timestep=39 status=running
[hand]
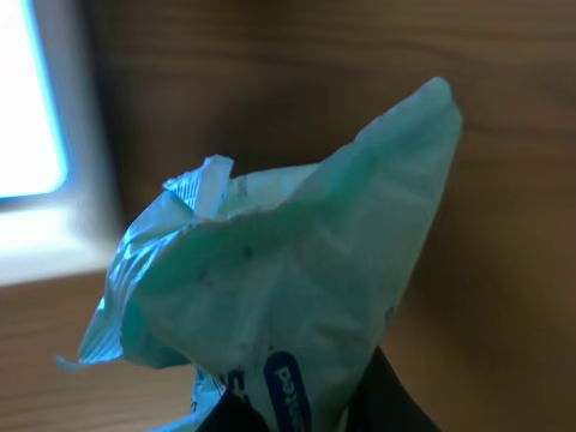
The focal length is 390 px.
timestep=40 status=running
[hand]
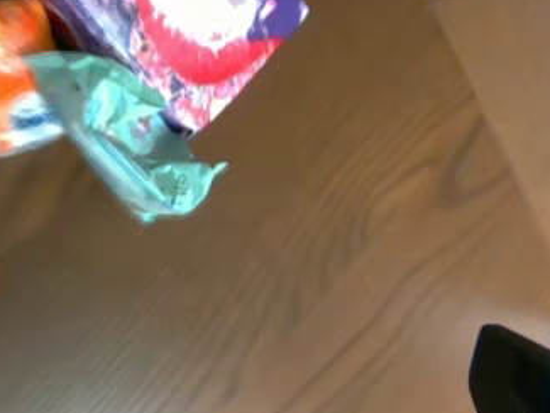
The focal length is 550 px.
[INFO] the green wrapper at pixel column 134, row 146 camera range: 0.275 m
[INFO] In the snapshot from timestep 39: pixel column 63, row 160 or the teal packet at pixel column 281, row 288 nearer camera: The teal packet at pixel column 281, row 288
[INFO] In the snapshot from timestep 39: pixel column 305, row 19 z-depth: 0.233 m
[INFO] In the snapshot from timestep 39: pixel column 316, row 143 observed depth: 0.224 m
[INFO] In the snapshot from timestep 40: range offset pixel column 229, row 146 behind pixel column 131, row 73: 0.119 m
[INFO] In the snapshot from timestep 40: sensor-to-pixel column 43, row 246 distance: 0.302 m
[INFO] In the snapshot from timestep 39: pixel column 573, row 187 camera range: 0.249 m
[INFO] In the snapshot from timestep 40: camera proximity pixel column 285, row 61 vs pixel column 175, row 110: Pixel column 175, row 110
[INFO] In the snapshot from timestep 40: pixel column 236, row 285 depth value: 0.381 m
